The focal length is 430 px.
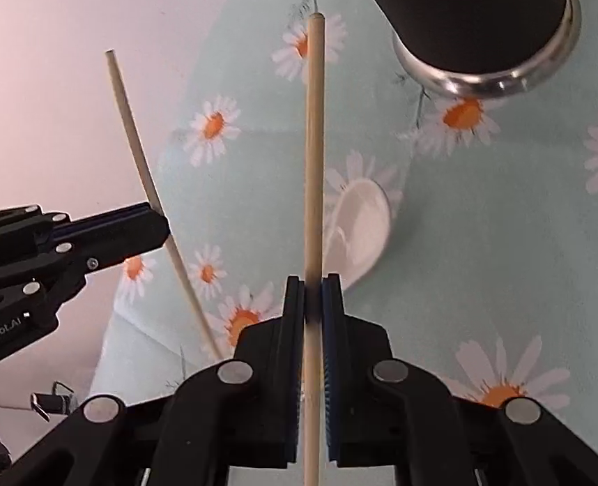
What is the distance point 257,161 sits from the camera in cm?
28.9

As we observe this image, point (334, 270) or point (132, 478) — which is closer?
point (132, 478)

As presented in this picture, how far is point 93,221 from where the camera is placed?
0.586 ft

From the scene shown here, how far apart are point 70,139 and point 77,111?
0.329 feet

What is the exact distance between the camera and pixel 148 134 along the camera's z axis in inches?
58.93

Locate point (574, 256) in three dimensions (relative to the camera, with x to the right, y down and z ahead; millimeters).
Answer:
(124, 10, 165)

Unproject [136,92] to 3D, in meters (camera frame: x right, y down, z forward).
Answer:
(-0.598, -0.531, 1.406)

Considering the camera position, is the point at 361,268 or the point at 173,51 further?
the point at 173,51

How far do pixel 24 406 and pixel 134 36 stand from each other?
4.640 ft

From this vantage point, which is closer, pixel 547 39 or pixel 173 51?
pixel 547 39

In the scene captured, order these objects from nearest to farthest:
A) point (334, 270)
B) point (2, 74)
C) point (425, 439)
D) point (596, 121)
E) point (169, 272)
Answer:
1. point (425, 439)
2. point (596, 121)
3. point (334, 270)
4. point (169, 272)
5. point (2, 74)

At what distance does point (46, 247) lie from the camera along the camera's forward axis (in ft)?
0.542

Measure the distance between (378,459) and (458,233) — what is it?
0.489 feet

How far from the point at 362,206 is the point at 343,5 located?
170mm

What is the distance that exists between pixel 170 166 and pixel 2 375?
135.8 cm

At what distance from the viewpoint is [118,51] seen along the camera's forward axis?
1301 millimetres

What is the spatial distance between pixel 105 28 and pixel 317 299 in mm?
1496

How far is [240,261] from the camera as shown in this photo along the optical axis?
27.6 centimetres

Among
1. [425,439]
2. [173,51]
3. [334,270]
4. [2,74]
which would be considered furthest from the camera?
[173,51]

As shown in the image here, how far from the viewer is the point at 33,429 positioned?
46.25 inches

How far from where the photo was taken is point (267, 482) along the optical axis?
227 millimetres

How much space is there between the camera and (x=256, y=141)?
0.963 feet

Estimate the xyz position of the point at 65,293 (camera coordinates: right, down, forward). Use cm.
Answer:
(-9.1, 2.2, 15.0)
